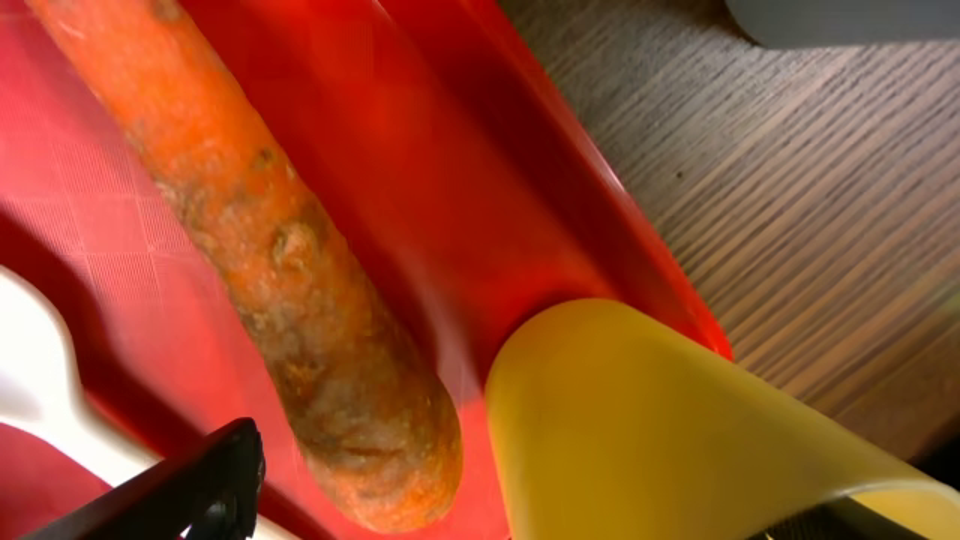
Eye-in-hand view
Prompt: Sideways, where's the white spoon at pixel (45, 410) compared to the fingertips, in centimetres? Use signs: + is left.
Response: +9.3

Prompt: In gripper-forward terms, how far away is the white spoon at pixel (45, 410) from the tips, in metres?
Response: 0.010

